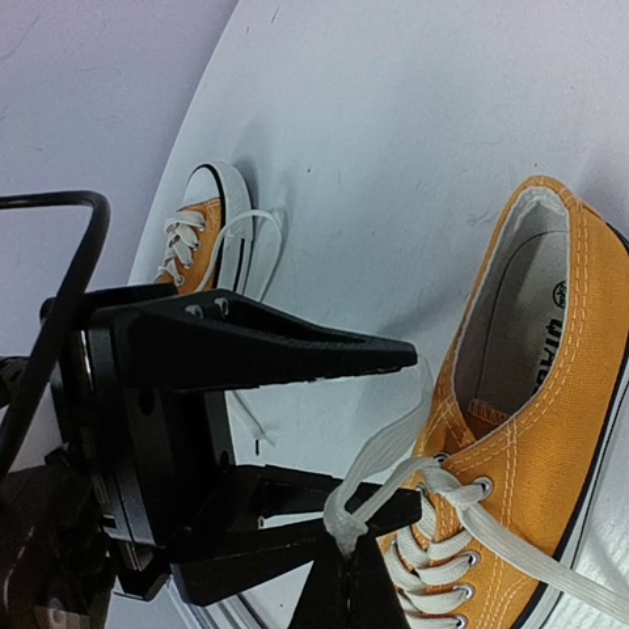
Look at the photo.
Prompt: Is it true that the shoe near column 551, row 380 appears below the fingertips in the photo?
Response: no

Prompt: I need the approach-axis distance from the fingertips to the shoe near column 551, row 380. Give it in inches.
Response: 2.0 in

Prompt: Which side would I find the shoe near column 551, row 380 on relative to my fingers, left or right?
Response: right

